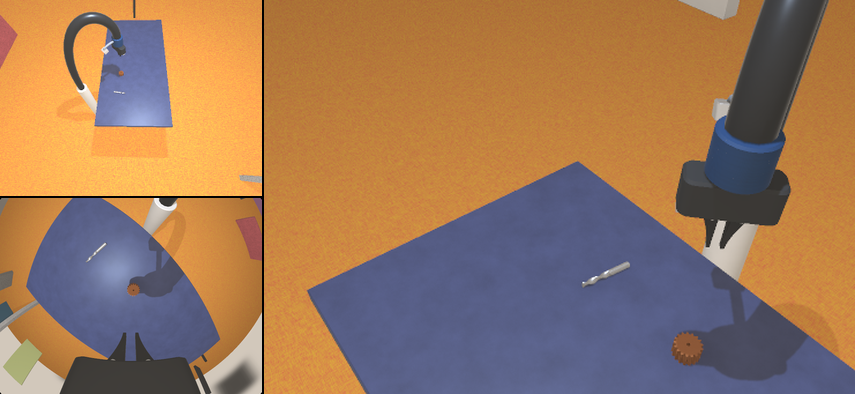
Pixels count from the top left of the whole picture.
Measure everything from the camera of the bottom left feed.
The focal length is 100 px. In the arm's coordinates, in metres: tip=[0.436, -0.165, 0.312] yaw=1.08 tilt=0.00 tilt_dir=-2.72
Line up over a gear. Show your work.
Gear: pixel (134, 287)
Where the gripper would land: (131, 291)
Gap right in the picture ≈ 0.012 m
Gap up in the picture ≈ 0.014 m
Picture right, in the arm's axes = (cos(yaw), sin(yaw)) = (cos(1.08), sin(1.08)) = (0.471, 0.882)
Picture up, in the arm's axes = (-sin(yaw), cos(yaw)) = (-0.882, 0.471)
Move = gap right × picture right + gap up × picture up = 0.012 × (0.471, 0.882) + 0.014 × (-0.882, 0.471) = (-0.007, 0.017) m
Target = tip + move = (0.436, -0.165) + (-0.007, 0.017) = (0.429, -0.148) m
Distance to move = √((-0.007)² + 0.017²) = 0.018 m
Already lined up (within 0.02 m)? 0.018 < 0.02, so yes
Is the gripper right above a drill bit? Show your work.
Drill bit: pixel (97, 251)
Where the gripper would land: (131, 291)
Gap right in the picture ≈ -0.119 m
Gap up in the picture ≈ 0.142 m
Picture right, in the arm's axes = (cos(yaw), sin(yaw)) = (cos(1.08), sin(1.08)) = (0.471, 0.882)
Picture up, in the arm's axes = (-sin(yaw), cos(yaw)) = (-0.882, 0.471)
Move = gap right × picture right + gap up × picture up = -0.119 × (0.471, 0.882) + 0.142 × (-0.882, 0.471) = (-0.181, -0.038) m
Target = tip + move = (0.436, -0.165) + (-0.181, -0.038) = (0.255, -0.203) m
Distance to move = √((-0.181)² + (-0.038)²) = 0.185 m
Lined up (within 0.02 m)? 0.185 ≥ 0.02, so no
